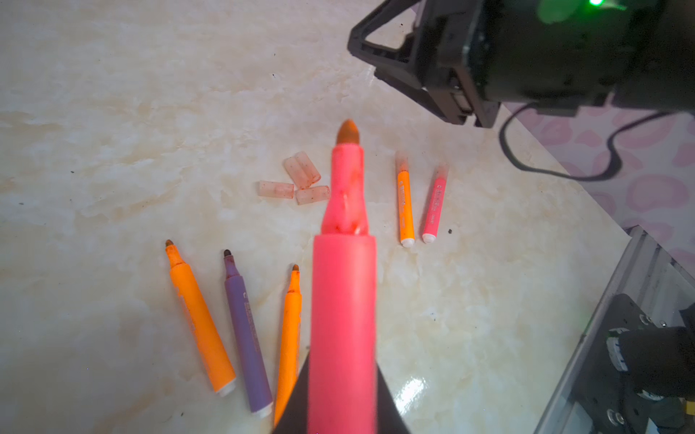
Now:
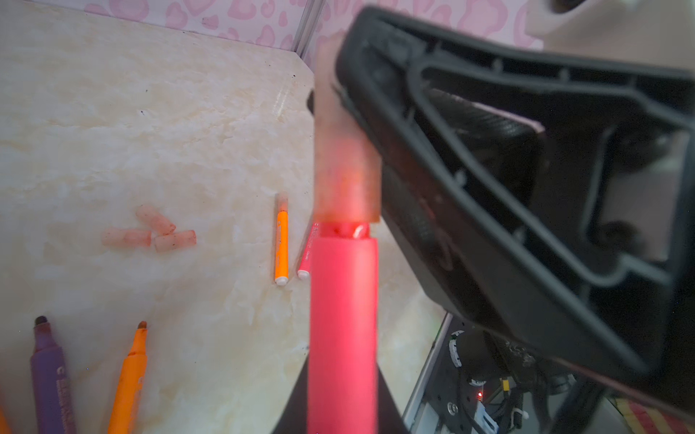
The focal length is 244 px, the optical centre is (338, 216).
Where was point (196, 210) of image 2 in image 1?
[325, 167]
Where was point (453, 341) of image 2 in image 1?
[613, 339]
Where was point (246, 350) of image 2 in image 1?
[379, 305]
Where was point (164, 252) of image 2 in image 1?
[303, 205]
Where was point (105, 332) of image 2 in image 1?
[269, 269]
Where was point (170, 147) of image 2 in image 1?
[298, 107]
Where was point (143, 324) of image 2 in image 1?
[296, 267]
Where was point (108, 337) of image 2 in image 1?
[271, 274]
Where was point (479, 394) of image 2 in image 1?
[652, 411]
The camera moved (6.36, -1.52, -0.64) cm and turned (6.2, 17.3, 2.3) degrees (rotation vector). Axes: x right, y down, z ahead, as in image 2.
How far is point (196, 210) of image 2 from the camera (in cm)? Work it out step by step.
In image 1: (325, 167)
Lens distortion: small
Corrected for the turn = (325, 167) rotated by (-6.2, -17.3, -2.3) degrees = (247, 194)
Shift in x = 247 − 196 = 51 px
Pixels from centre = 247 − 338 = -91 px
Depth = (focal length × move right − pixels from centre × move ahead) / shift = (244 × 6.36 − (-91) × (-0.64)) / 51 = (1551.84 − 58.24) / 51 = 1493.6 / 51 = 29.3 cm
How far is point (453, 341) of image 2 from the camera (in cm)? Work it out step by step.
In image 1: (613, 339)
Lens distortion: small, but non-square pixels can throw off triangulation
Depth ≈ 37.2 cm
